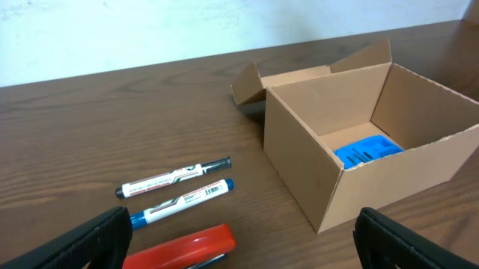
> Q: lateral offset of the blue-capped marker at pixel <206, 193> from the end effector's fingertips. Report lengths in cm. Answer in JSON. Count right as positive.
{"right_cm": -3.8}
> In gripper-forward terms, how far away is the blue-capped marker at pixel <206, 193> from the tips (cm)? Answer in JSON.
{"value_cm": 14.6}
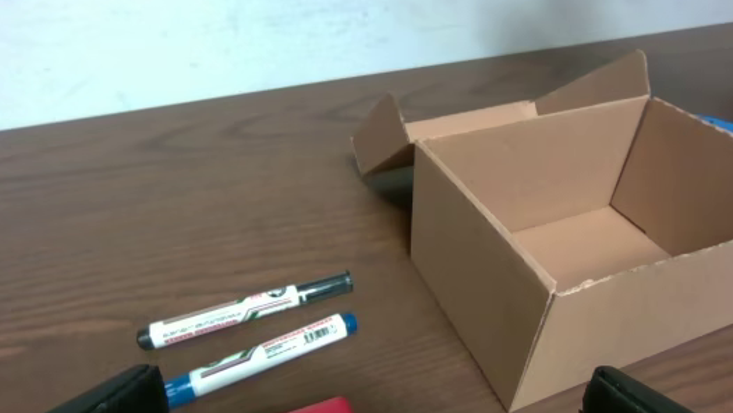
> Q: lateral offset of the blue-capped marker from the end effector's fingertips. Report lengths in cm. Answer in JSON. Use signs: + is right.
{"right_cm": -3.8}
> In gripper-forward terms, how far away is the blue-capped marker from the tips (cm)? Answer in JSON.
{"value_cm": 14.6}
